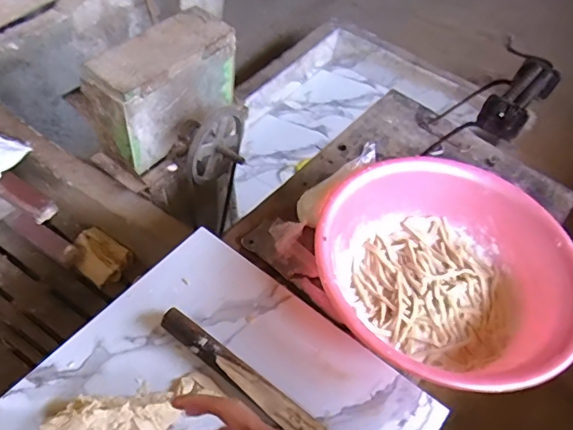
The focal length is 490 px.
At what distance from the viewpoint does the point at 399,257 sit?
2.826 ft

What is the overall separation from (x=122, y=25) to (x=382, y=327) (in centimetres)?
163.6

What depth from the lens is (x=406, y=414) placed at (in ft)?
2.251

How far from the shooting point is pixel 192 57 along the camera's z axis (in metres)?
1.090

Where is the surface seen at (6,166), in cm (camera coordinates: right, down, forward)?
(-62.5, -10.7, 108.4)

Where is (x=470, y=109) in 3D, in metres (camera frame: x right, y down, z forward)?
(0.838, -0.480, 2.244)

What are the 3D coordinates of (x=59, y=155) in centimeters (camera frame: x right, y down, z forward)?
(-55.6, -14.6, 119.4)

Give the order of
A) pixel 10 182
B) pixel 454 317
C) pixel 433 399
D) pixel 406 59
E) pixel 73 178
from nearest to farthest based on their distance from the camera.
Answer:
pixel 433 399, pixel 454 317, pixel 10 182, pixel 73 178, pixel 406 59

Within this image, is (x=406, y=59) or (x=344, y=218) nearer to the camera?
(x=344, y=218)

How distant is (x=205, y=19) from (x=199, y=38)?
70 millimetres

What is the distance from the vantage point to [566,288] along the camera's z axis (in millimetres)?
793

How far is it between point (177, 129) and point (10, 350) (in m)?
0.634

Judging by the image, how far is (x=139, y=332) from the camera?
72.2 centimetres

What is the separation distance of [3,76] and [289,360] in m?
1.386

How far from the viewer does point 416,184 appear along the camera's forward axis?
891 millimetres

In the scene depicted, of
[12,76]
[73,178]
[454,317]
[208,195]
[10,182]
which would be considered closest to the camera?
[454,317]

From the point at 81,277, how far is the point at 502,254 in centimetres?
95.2

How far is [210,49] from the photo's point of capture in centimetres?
111.4

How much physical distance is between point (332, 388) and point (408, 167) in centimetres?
40.5

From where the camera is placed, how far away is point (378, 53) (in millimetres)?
2481

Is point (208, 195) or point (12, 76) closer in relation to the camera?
point (208, 195)

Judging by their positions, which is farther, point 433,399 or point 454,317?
point 454,317

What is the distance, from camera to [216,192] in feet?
4.415
